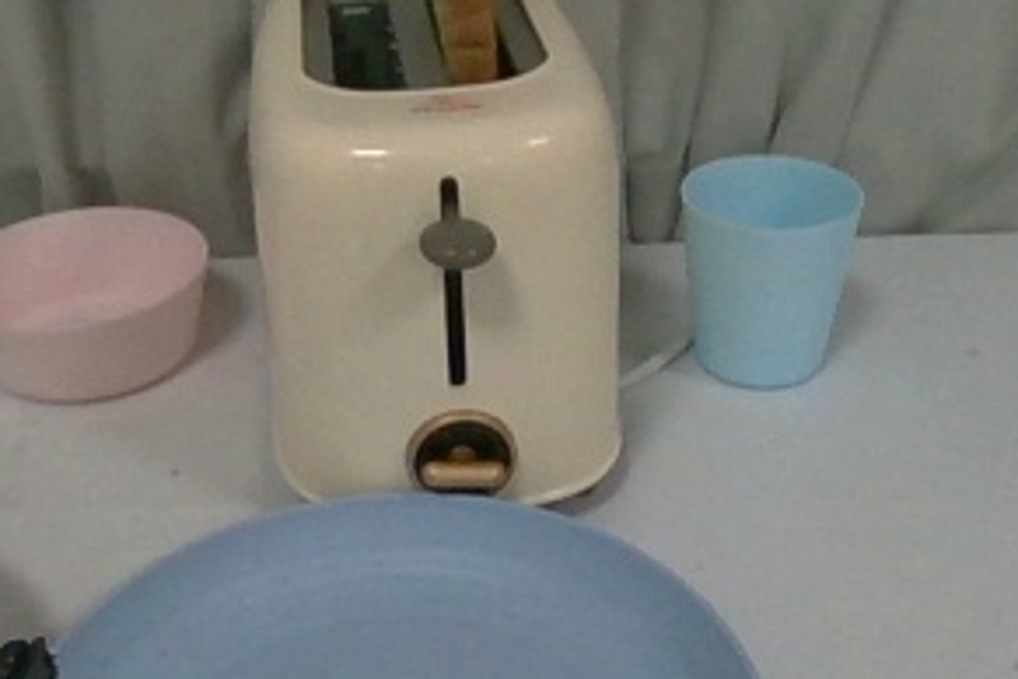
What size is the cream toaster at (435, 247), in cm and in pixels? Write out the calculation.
Physical span ≈ 18.1 cm
Edges: (435, 29), (435, 488)
Span in pixels = 488 − 29 = 459 px
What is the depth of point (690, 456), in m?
0.579
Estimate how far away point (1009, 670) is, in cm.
46.5
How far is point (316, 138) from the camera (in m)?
0.467
